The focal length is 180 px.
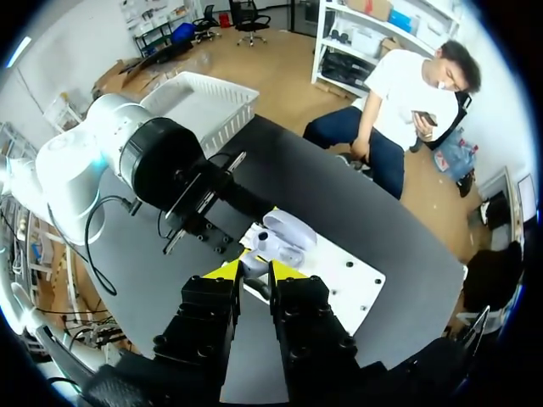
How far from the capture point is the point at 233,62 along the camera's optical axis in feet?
6.191

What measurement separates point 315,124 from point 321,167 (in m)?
0.495

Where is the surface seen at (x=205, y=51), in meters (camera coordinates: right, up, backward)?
(-0.684, 1.797, -1.578)

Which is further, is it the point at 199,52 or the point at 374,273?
the point at 199,52

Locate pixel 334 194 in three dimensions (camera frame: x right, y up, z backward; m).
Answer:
(0.156, 0.006, -0.361)

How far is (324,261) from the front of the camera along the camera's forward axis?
1.000 ft

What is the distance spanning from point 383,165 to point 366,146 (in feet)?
0.504

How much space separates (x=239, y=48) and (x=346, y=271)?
3.100 meters

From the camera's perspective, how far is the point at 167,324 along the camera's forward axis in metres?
0.269

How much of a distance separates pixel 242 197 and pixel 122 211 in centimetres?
39.6

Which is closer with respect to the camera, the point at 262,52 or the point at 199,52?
the point at 199,52

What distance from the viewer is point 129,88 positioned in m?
1.361

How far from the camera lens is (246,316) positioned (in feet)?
0.916

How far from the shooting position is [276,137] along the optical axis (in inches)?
16.63

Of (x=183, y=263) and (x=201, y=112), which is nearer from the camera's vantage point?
(x=183, y=263)

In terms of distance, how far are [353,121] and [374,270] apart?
75.4cm

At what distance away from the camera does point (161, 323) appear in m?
0.268

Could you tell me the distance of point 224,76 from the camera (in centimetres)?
174.8

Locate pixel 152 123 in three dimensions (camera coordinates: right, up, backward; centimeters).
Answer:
(-8.1, 5.5, -10.7)

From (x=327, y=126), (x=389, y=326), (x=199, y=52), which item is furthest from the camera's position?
(x=199, y=52)

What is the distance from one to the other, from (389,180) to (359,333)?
26.23 inches

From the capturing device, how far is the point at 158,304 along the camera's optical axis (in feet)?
0.932

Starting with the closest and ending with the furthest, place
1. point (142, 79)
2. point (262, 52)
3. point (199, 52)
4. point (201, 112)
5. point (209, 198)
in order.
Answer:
1. point (209, 198)
2. point (201, 112)
3. point (142, 79)
4. point (199, 52)
5. point (262, 52)
